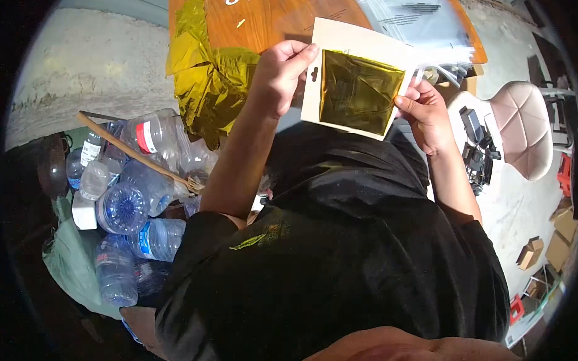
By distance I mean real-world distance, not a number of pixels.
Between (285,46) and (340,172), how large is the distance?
0.712ft

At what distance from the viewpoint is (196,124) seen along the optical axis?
435 mm

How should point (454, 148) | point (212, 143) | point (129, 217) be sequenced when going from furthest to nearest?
point (129, 217)
point (212, 143)
point (454, 148)

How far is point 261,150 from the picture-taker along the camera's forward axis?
0.318 metres

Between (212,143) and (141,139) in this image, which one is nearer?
(212,143)

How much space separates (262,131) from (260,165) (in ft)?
0.235

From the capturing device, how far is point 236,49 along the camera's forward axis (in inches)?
14.27

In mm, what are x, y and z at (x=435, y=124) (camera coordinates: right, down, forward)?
(229, -87, 223)

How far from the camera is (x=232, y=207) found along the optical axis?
359 mm

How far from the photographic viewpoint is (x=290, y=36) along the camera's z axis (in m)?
0.328

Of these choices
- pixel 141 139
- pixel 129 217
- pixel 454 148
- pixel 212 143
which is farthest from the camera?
pixel 141 139

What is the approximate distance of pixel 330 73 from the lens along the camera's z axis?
25.6cm

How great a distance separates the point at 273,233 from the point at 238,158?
0.140 m

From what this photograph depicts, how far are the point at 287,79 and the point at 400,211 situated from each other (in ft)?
0.805

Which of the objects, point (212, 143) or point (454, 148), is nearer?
point (454, 148)

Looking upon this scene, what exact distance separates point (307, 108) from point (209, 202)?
0.840 ft

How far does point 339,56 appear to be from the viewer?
0.755ft

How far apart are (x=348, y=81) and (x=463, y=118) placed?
609mm

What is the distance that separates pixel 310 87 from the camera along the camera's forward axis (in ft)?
0.956

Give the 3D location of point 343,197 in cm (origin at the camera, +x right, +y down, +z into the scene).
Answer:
(8.1, 2.5, 27.3)

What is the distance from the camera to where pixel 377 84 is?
243 mm

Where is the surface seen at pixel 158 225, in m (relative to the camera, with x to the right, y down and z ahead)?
(-0.676, 0.238, 0.800)
